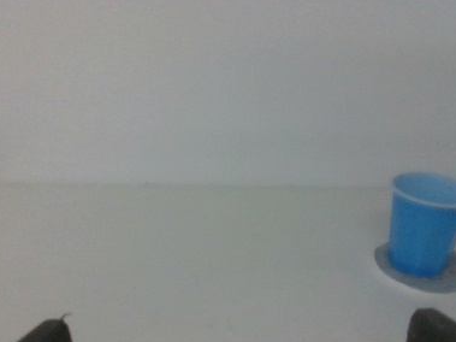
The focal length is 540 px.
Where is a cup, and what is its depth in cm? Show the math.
Position in the image: (434, 200)
Edges: (429, 276), (436, 173)
Span in the image = √((436 − 429)² + (276 − 173)²) = 103 px
Physical span ≈ 9.1 cm
Distance from the camera = focal length × physical span ÷ span in the image = 540 × 9.1 ÷ 103 = 47.7 cm
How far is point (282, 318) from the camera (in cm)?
42.5
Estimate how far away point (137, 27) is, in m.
0.556
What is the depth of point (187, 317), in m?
0.421
